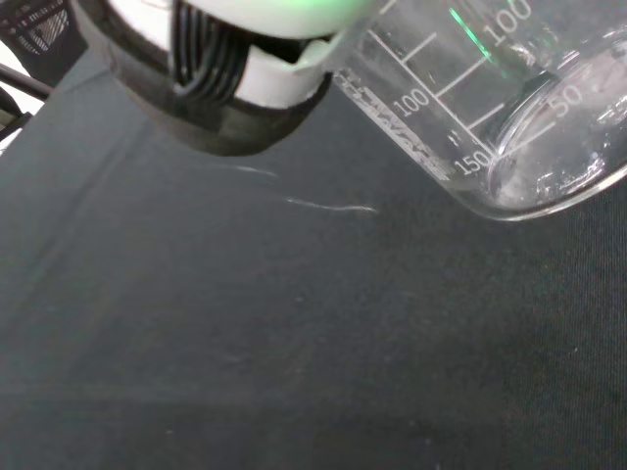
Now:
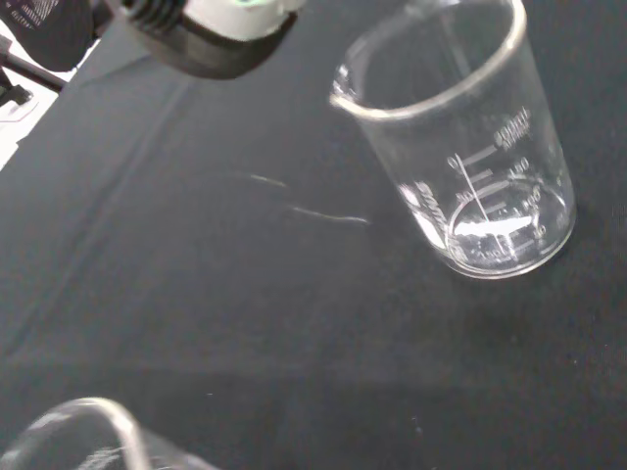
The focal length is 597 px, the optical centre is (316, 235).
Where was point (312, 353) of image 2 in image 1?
[303, 378]
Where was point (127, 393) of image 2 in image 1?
[77, 431]
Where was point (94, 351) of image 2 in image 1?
[46, 378]
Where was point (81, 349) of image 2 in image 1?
[32, 376]
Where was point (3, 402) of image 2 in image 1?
out of view
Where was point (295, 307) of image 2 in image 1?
[284, 319]
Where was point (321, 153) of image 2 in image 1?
[319, 136]
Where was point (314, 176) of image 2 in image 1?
[311, 163]
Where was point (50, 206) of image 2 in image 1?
[20, 216]
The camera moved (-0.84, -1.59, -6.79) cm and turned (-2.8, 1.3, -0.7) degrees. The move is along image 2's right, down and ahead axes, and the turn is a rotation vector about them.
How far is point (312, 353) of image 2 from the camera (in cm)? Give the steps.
Match in image 1: (303, 378)
Lens distortion: small
With the camera's turn undone = (303, 378) rotated by (2.8, -1.3, 0.7) degrees = (288, 347)
Shift in x = 288 - 312 = -24 px
Pixels from centre = 288 - 316 = -28 px
Depth = (focal length * move right - pixels from centre * move ahead) / shift = (597 * (-0.84) - (-28) * (-6.79)) / (-24) = (-501.48 - 190.12) / (-24) = -691.6 / (-24) = 28.8 cm
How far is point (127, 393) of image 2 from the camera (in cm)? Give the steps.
Match in image 1: (77, 431)
Lens distortion: small
With the camera's turn undone = (77, 431) rotated by (2.8, -1.3, 0.7) degrees = (63, 398)
Shift in x = 63 - 127 = -64 px
Pixels from centre = 63 - 316 = -253 px
Depth = (focal length * move right - pixels from centre * move ahead) / shift = (597 * (-0.84) - (-253) * (-6.79)) / (-64) = (-501.48 - 1717.87) / (-64) = -2219.35 / (-64) = 34.7 cm
